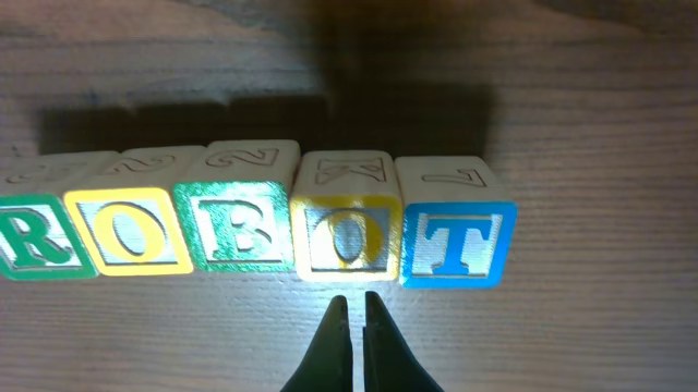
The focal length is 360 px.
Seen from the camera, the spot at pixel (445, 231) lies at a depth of 3.8 inches.
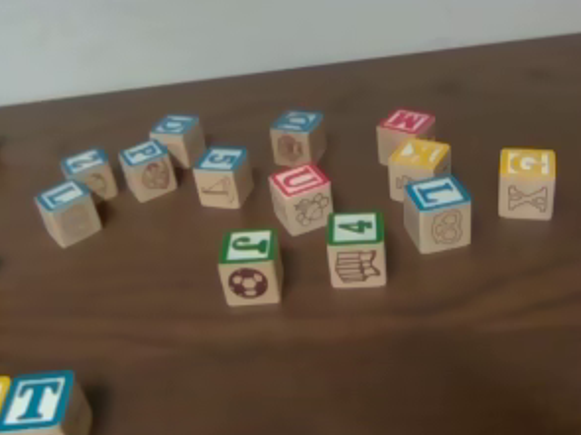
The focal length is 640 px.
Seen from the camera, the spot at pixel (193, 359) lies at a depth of 13.0 inches.
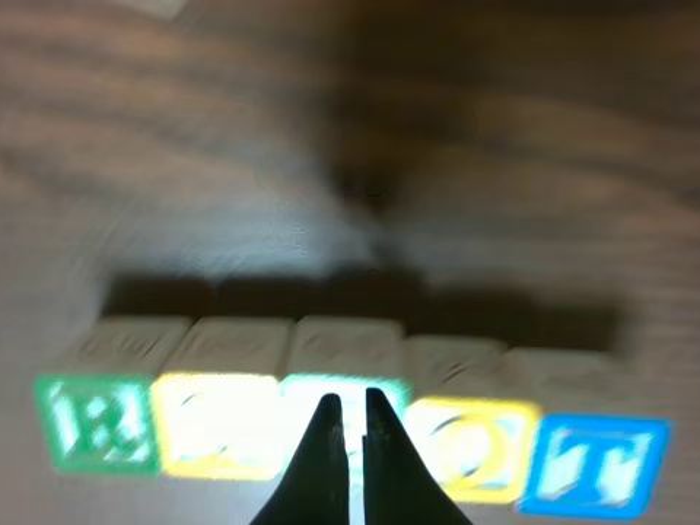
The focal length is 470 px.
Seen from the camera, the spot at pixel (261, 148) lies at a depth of 4.8 inches.
